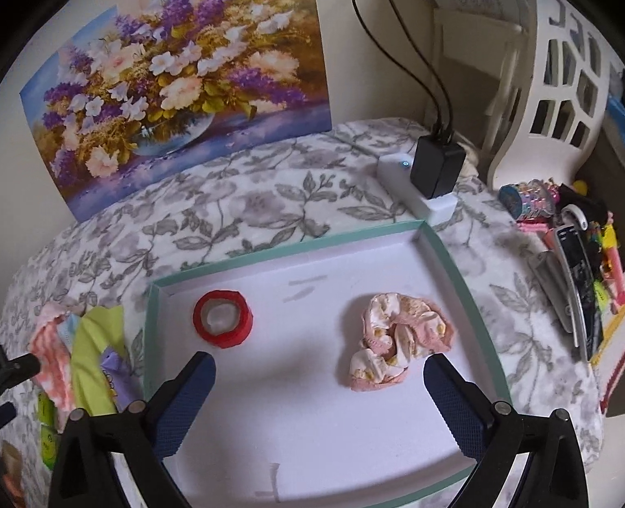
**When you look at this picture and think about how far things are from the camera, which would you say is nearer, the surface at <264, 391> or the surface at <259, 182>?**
the surface at <264, 391>

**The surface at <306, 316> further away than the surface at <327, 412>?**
yes

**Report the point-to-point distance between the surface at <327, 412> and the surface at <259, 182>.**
297 mm

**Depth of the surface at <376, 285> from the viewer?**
231 mm

